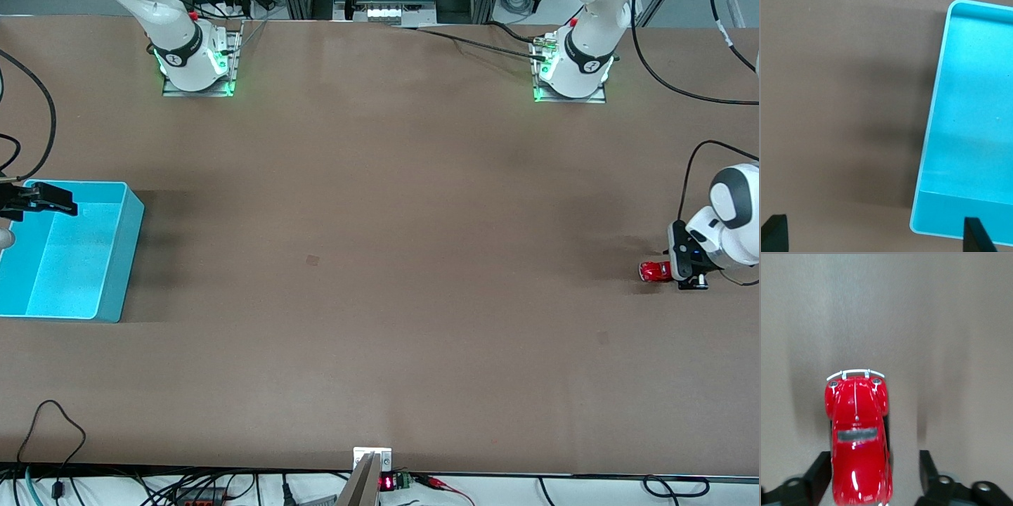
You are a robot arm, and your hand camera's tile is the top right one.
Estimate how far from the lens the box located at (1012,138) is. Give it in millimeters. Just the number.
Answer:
476
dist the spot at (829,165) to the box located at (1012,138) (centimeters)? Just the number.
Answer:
30.8
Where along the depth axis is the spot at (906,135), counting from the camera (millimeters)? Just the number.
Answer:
490
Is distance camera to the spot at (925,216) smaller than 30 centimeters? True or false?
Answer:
False
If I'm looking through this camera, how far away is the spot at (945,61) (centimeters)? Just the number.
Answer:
44.7
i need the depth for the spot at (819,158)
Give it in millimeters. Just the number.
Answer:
517
